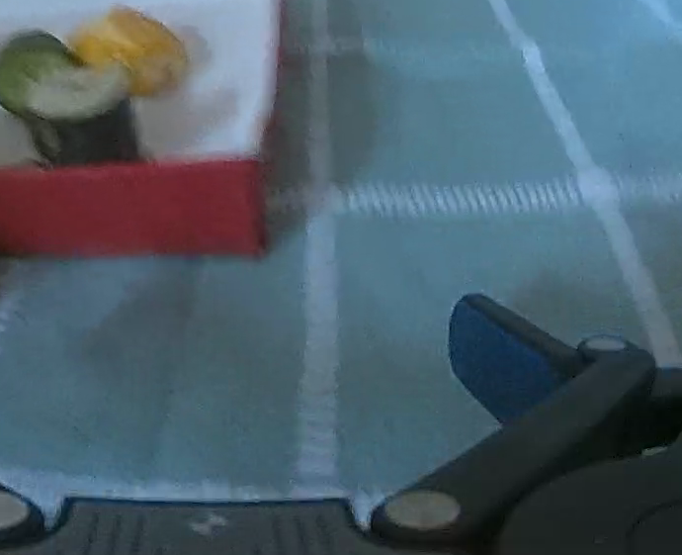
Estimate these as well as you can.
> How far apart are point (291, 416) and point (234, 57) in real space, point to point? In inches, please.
Approximately 6.7 in.
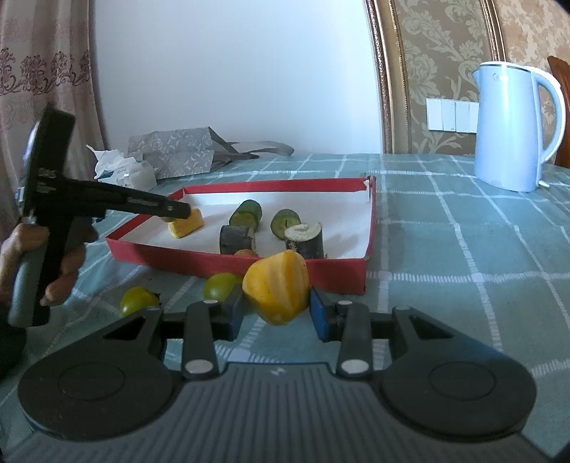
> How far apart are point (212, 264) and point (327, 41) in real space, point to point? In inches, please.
Approximately 29.9 in.
